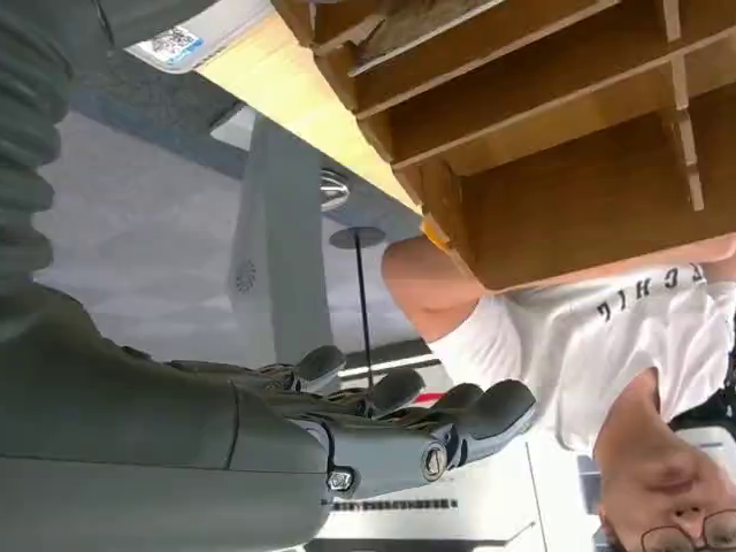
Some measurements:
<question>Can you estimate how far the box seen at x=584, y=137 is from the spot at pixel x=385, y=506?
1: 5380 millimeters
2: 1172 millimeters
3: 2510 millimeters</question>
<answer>1: 5380 millimeters</answer>
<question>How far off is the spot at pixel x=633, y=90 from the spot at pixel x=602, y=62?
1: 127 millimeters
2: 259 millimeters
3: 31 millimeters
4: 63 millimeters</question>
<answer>4: 63 millimeters</answer>
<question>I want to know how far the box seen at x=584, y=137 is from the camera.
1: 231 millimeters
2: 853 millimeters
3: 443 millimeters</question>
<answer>1: 231 millimeters</answer>
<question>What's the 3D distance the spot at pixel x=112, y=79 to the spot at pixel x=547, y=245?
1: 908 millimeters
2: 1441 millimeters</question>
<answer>2: 1441 millimeters</answer>
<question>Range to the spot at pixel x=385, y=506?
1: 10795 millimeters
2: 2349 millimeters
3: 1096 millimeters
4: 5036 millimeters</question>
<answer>4: 5036 millimeters</answer>
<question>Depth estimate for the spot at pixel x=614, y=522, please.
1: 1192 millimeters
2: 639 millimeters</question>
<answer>2: 639 millimeters</answer>
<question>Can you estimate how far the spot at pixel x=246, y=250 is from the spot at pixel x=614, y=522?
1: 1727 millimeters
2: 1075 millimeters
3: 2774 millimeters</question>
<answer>2: 1075 millimeters</answer>
